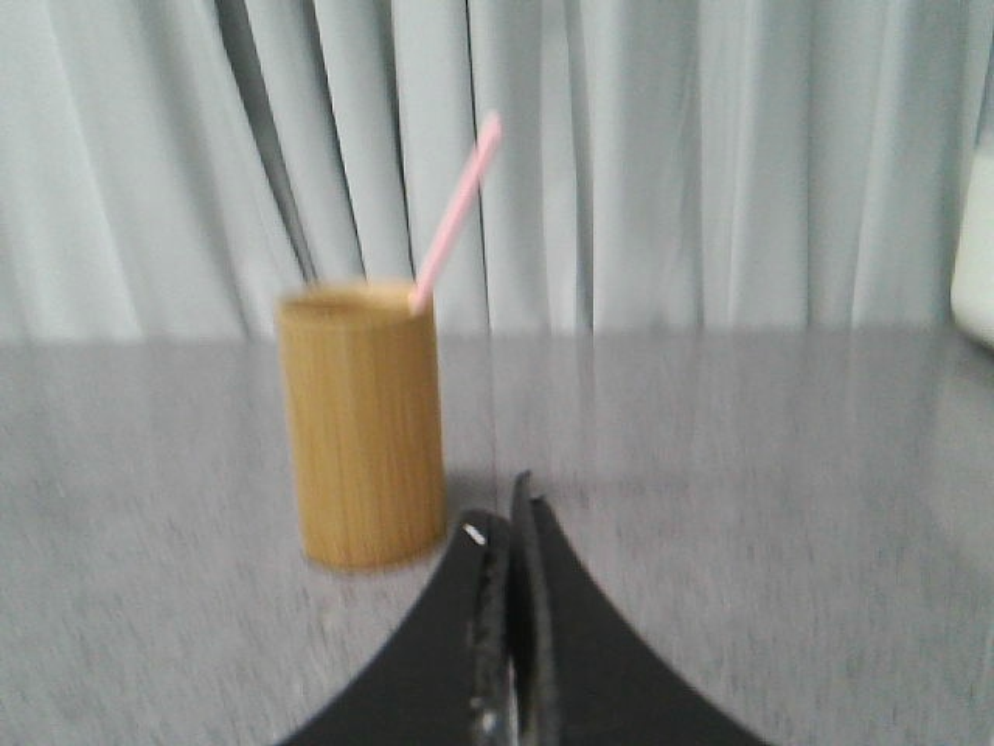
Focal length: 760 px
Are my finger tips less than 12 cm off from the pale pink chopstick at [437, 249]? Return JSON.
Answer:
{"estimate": false}
